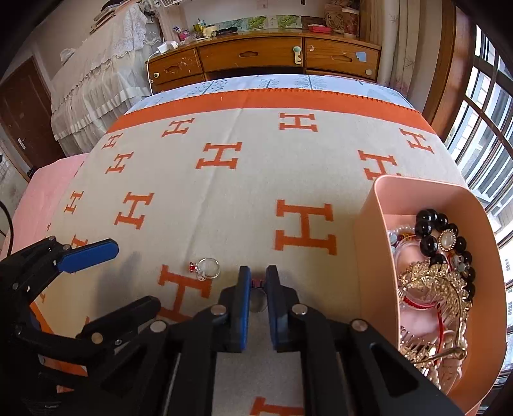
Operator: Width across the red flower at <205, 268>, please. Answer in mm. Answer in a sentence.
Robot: The span of the red flower at <205, 268> from edge to edge is 16 millimeters.
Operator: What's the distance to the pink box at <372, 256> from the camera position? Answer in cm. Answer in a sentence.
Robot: Seen from the camera, the pink box at <372, 256> lies at a depth of 10.2 centimeters.
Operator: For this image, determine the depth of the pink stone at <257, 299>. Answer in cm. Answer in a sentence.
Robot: The camera sees the pink stone at <257, 299> at a depth of 12.3 centimeters.
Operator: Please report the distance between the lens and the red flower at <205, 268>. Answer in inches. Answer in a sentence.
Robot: The red flower at <205, 268> has a depth from the camera of 5.5 inches.
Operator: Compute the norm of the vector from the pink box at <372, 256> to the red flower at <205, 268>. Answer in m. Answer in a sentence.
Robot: Going straight from the pink box at <372, 256> to the red flower at <205, 268> covers 0.114 meters.
